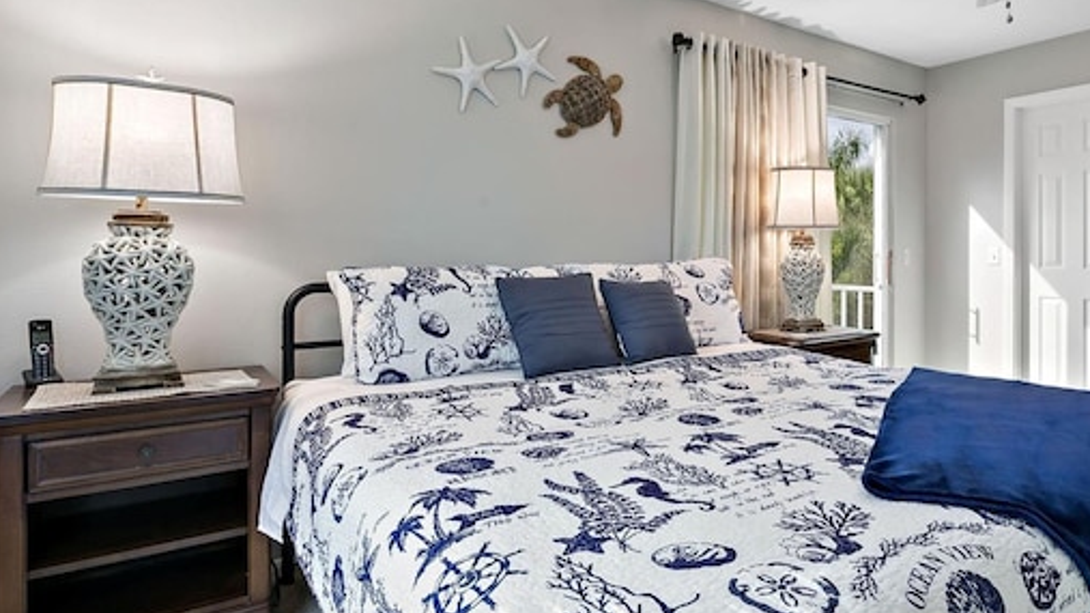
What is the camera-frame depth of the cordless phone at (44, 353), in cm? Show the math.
Opposite edges: (33, 319), (43, 384)
True size parallel to the image plane ~ 18.8 cm
Size in the image = sqrt((43 - 33)**2 + (384 - 319)**2) = 66 px
Focal length ~ 670 px
Distance from the camera = focal length * true size / size in the image = 670 * 18.8 / 66 = 190.8 cm
